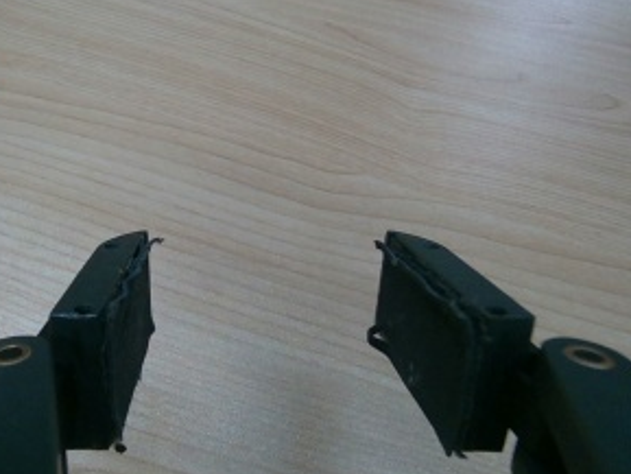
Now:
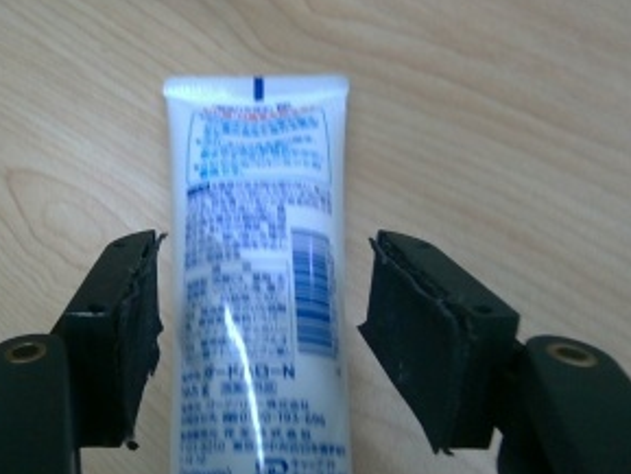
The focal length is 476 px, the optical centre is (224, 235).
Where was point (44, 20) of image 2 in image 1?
out of view
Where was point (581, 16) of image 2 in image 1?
[82, 30]
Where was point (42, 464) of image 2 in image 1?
on the gripper
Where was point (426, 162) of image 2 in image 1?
out of view
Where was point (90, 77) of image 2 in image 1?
out of view
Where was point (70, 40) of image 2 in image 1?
out of view
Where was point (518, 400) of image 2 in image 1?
on the gripper
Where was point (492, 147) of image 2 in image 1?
out of view
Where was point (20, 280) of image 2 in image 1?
out of view
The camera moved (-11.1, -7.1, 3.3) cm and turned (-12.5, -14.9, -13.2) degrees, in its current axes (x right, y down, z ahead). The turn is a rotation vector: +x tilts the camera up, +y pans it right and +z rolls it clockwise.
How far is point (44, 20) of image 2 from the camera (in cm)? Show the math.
Same point in image 1: out of view, so can't triangulate
Depth by eye ≈ 18.8 cm
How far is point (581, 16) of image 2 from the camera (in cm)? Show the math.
Same point in image 1: (82, 30)
Lens distortion: small
With the camera's turn undone = (82, 30) rotated by (12.5, 14.9, 13.2) degrees = (267, -115)
Disparity in x = 267 - 581 = -314 px
Pixels from centre = 267 - 224 = 43 px
Depth = (focal length * move right - pixels from centre * move ahead) / disparity = (476 * (-11.1) - 43 * 3.3) / (-314) = (-5283.6 - 141.9) / (-314) = -5425.5 / (-314) = 17.3 cm
